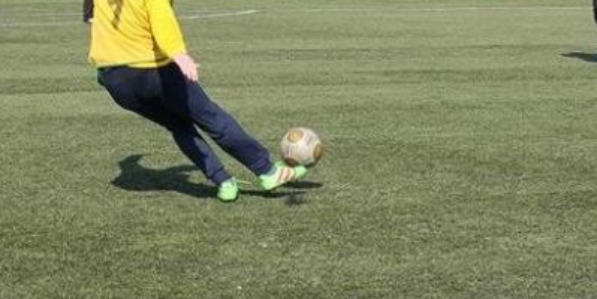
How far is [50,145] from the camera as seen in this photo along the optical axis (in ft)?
39.3

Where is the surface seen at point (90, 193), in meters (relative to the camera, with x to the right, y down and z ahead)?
(-1.16, 0.24, 10.11)

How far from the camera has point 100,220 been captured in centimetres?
928

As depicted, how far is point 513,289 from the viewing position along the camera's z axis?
7.68 metres

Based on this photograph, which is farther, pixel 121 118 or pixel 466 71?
pixel 466 71

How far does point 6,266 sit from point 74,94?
22.8ft

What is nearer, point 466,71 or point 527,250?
point 527,250

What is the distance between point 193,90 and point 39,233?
116cm

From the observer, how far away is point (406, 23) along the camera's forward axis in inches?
955

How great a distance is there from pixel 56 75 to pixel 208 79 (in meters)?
1.45

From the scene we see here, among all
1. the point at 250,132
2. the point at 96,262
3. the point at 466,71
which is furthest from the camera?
the point at 466,71

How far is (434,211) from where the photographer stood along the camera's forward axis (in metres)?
9.54

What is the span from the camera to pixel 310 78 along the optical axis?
16.5 metres

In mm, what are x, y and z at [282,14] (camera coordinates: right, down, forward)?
(-238, -1952, 26015)

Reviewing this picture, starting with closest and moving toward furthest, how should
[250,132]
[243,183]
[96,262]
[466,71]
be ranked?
1. [96,262]
2. [243,183]
3. [250,132]
4. [466,71]

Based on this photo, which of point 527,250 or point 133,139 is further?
point 133,139

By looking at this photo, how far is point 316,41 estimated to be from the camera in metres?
20.9

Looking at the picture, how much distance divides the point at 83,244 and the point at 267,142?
374 cm

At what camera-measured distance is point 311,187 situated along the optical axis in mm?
10284

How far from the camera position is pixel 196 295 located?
758 centimetres

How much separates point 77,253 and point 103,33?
1414mm

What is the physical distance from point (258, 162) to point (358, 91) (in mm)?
5828

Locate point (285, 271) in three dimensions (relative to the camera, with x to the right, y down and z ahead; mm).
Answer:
(-59, 540, 8048)
